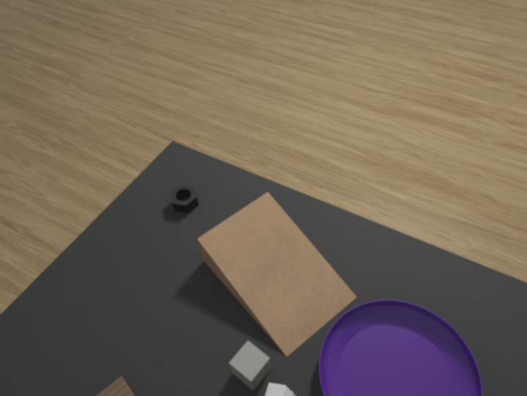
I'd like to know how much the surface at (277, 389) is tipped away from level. Roughly 25 degrees.
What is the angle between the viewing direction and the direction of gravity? Roughly 40 degrees.
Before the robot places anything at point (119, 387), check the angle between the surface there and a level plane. Roughly 0 degrees.
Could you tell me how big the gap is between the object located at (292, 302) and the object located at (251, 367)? Roughly 2.3 centimetres.
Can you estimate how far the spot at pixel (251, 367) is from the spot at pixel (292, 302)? Roughly 10.3 centimetres.
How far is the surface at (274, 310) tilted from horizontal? Roughly 17 degrees.
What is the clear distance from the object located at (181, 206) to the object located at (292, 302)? Roughly 8.7 centimetres.
